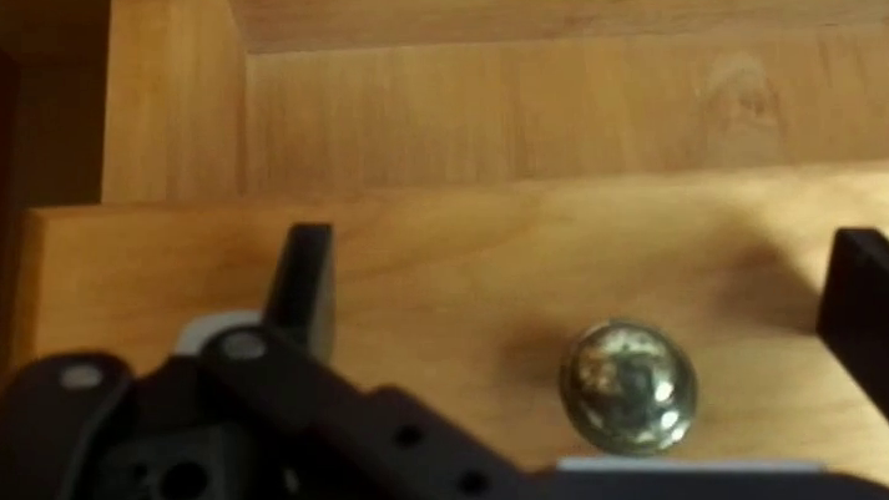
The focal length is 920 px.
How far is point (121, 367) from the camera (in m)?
0.110
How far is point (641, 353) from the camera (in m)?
0.152
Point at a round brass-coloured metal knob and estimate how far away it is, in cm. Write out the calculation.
Pixel: (629, 388)
Edges: (559, 379), (697, 398)
Size in the image = √((697 − 559)² + (398 − 379)²) = 139 px
Physical size ≈ 2.3 cm
Distance = focal length × physical size / size in the image = 920 × 2.3 / 139 = 15.2 cm
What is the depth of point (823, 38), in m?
0.417
